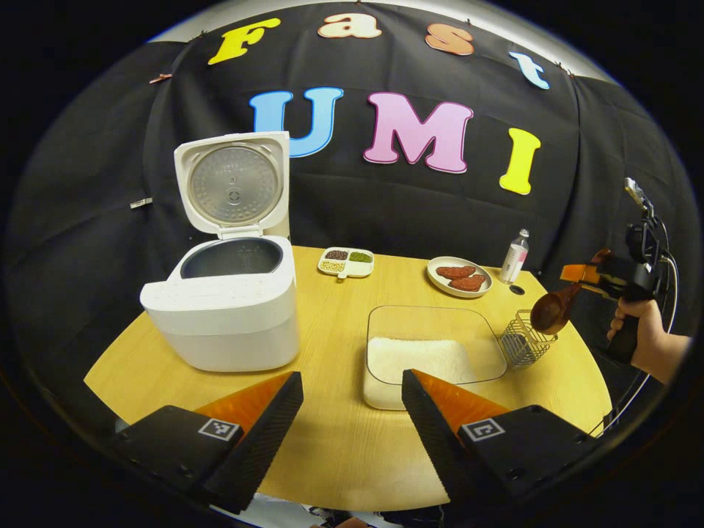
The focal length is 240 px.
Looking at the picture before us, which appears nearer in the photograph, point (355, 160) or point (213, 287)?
point (213, 287)

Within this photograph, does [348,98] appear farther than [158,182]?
No

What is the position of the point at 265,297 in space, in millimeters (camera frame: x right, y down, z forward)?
(-100, 44, 256)

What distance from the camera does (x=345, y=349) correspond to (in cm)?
41.4

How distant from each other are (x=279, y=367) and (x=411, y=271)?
0.494m

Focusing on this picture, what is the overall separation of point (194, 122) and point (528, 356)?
1326 mm

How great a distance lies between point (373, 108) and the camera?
59.7 centimetres

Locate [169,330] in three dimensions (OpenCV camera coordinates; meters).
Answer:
(-0.246, 0.100, 0.233)

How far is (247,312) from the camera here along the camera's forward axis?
0.248 metres

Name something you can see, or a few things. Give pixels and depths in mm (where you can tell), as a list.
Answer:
- cooker (223, 300): 242 mm
- clear tub (429, 353)
- wire holder (523, 342)
- worktop (333, 440): 241 mm
- spoon (551, 307)

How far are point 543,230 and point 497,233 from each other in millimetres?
244

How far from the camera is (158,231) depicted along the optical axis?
745mm

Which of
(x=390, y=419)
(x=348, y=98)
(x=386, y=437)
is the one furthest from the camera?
(x=348, y=98)

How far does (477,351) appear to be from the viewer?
0.373 meters

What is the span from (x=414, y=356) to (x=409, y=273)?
0.356 metres

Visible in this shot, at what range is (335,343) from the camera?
0.427 metres

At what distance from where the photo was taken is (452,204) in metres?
0.738

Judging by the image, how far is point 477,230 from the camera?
76.9 centimetres
